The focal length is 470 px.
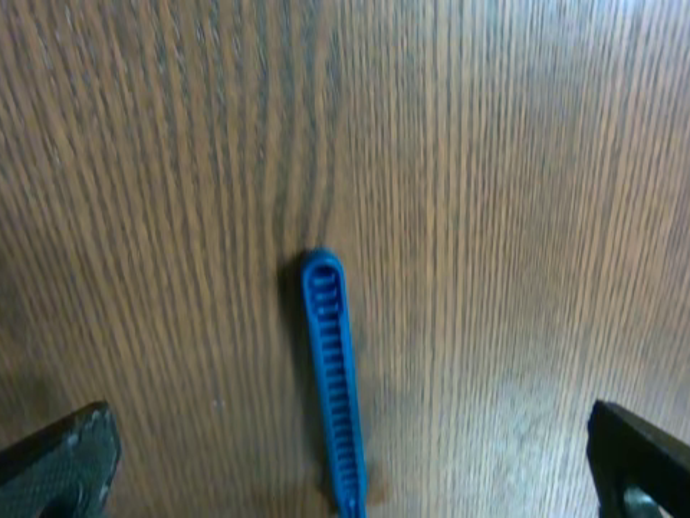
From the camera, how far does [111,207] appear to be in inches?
4.38

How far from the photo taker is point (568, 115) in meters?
0.123

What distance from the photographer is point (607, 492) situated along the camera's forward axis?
3.45 inches

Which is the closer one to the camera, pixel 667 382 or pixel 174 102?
pixel 174 102

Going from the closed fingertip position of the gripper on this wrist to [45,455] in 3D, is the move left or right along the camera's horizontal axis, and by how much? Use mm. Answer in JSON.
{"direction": "left", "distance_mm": 47}

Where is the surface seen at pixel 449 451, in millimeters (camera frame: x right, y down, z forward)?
(36, 66, 161)

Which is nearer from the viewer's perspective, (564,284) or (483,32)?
(483,32)

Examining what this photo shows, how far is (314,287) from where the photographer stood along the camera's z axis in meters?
0.120

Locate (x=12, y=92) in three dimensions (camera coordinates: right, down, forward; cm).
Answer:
(-7.2, -3.6, 9.9)

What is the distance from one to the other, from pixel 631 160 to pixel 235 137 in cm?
10.9

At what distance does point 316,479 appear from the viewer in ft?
0.510

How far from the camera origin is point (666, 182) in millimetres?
136

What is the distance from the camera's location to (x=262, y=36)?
10.3 cm

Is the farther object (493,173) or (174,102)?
(493,173)

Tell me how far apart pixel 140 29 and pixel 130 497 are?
0.438 ft

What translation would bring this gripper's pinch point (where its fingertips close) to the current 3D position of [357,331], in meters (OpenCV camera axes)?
(0.004, -0.013, 0.041)

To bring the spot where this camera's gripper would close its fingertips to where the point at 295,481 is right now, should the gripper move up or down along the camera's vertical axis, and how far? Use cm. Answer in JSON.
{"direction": "down", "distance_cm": 3.9}

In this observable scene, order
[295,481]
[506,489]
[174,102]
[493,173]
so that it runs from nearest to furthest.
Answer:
[174,102] < [493,173] < [295,481] < [506,489]

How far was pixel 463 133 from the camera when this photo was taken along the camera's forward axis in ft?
0.393

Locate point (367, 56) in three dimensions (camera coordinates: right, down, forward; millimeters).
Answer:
(5, -47, 109)

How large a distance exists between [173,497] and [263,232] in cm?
9.3

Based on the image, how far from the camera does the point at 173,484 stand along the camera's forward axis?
0.145m

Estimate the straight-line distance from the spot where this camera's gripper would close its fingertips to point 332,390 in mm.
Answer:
39

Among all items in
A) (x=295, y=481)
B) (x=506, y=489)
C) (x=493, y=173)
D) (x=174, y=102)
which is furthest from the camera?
(x=506, y=489)

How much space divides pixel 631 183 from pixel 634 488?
8.8 centimetres

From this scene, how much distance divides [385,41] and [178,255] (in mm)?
73

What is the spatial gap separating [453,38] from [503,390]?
0.110 meters
